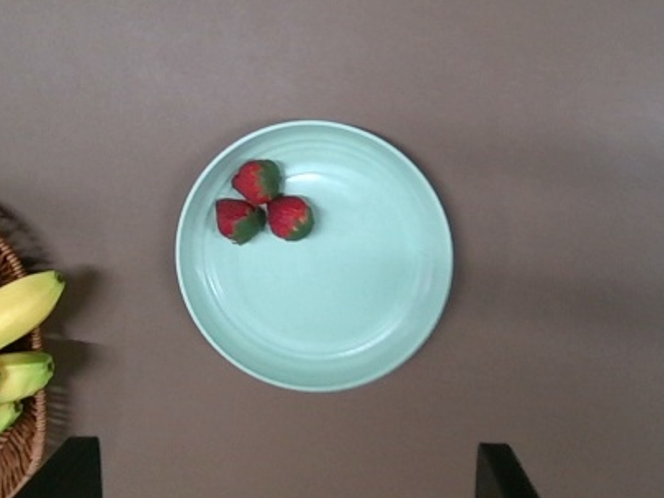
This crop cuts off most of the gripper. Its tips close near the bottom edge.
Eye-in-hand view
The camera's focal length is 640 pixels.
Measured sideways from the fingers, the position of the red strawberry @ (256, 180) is 41 millimetres to the left.
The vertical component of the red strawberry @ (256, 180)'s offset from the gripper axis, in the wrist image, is 77 millimetres up.
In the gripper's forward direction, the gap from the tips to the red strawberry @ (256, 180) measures 284 millimetres.
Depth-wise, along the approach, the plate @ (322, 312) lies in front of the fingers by 320 millimetres.
